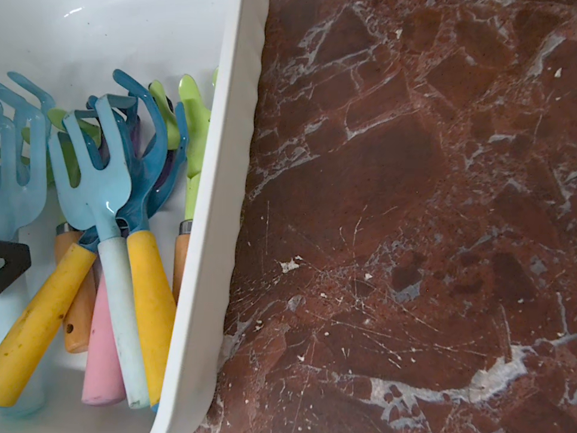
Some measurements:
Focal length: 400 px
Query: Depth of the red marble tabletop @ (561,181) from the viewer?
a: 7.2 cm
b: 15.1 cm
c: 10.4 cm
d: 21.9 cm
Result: d
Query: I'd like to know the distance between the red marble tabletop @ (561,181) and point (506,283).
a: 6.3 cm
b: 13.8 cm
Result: a
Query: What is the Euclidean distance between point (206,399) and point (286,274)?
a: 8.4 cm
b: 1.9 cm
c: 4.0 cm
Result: a
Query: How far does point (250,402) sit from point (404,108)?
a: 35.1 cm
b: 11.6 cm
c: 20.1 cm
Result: c
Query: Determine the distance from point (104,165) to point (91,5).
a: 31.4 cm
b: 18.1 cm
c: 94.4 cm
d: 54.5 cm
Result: b
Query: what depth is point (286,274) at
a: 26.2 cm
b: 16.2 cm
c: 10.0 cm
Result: a
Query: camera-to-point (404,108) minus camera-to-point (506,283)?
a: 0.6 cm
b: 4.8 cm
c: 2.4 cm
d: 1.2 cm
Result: b
